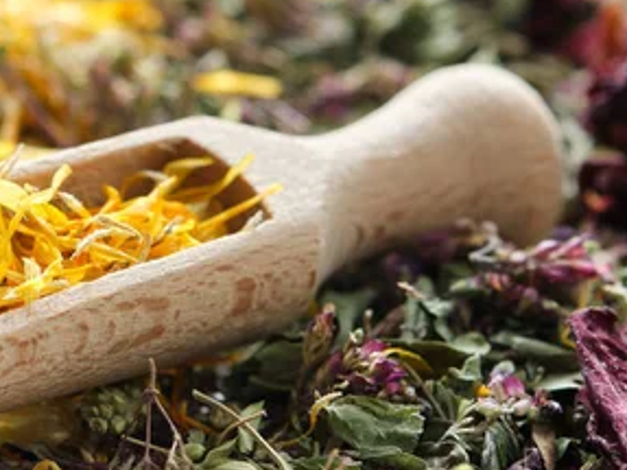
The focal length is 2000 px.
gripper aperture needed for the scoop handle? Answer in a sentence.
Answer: For the scoop handle, the width is 1.7 centimeters.
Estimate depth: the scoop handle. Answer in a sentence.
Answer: In this image, the depth of the scoop handle is roughly 23.4 centimeters.
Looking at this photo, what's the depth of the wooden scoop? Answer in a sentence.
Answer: The picture puts the wooden scoop at a depth of 20.7 centimeters.
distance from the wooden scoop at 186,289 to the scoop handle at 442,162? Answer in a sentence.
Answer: The 3D distance between the wooden scoop at 186,289 and the scoop handle at 442,162 comes to 4.3 centimeters.
